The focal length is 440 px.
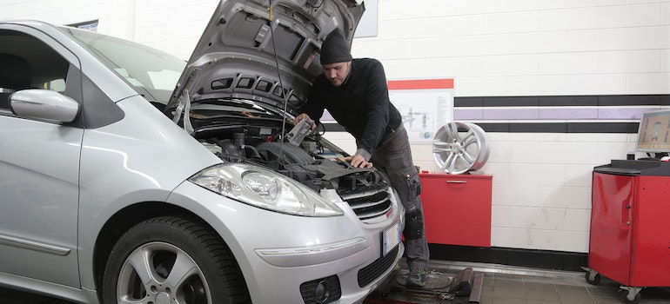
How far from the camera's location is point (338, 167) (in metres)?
2.01

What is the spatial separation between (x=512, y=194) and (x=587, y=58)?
111 cm

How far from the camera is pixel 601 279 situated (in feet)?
9.84

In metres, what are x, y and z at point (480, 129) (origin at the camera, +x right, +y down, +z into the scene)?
(1.05, -0.16, 3.19)

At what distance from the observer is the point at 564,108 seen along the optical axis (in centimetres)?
322

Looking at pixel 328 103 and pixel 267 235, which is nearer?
pixel 267 235

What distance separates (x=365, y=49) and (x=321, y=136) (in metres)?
1.37

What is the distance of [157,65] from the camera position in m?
2.32

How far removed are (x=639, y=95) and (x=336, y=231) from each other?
275 cm

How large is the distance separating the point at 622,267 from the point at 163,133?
8.73ft

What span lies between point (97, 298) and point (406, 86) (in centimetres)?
270

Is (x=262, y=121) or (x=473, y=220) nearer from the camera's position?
(x=262, y=121)

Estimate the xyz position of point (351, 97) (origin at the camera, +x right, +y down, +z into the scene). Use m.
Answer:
(0.09, -0.30, 2.41)

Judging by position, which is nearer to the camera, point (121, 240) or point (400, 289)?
point (121, 240)

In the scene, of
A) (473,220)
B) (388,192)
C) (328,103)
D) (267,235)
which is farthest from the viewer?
(473,220)

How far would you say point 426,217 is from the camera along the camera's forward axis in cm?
327

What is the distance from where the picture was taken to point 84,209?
4.94 ft

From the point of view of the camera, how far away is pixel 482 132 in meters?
3.17

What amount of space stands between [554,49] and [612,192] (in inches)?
43.9

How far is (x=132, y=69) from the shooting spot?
2.02m

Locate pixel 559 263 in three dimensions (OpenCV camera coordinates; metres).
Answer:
(1.63, 0.81, 3.21)

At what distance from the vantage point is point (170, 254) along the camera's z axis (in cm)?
151

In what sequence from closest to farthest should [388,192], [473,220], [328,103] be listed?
[388,192], [328,103], [473,220]
